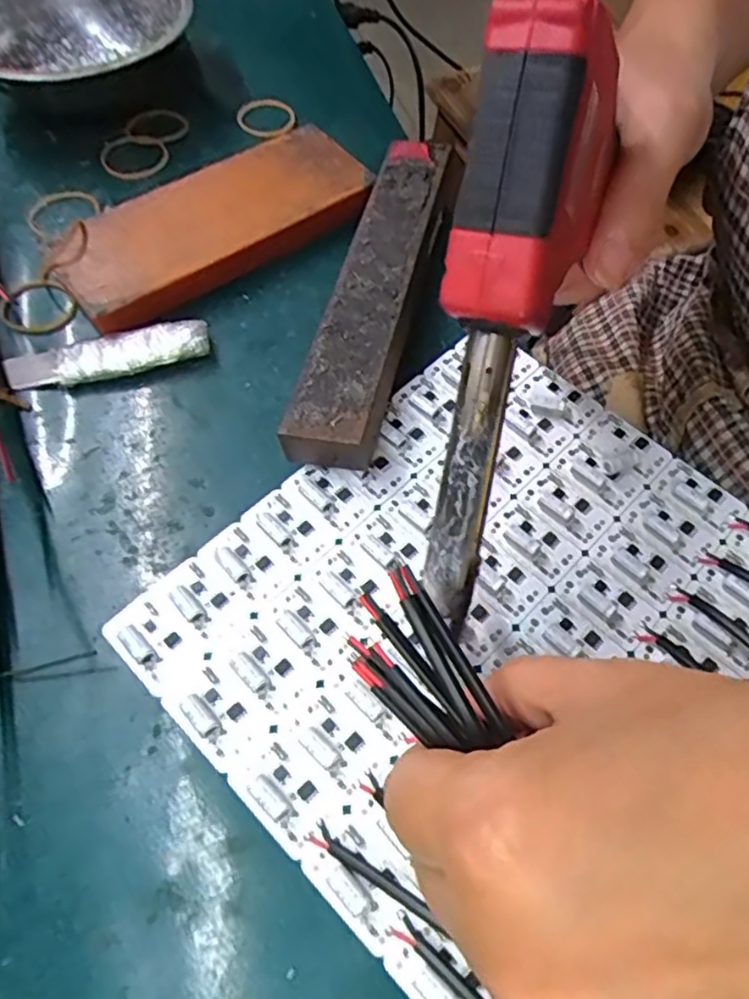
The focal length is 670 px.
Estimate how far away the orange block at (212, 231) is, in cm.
32.1
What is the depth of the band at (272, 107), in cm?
38.1
